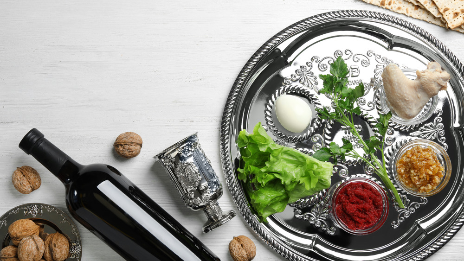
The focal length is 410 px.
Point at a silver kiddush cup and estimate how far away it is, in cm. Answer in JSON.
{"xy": [195, 180], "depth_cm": 50.1}
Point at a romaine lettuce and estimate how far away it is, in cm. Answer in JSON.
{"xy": [277, 172], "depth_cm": 51.2}
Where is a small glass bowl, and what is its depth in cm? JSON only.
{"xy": [367, 229], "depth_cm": 53.0}
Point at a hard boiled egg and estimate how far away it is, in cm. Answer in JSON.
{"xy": [293, 112], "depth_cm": 53.0}
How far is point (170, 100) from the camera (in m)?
0.561
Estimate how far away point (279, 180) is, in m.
0.517
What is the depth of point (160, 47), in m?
0.563
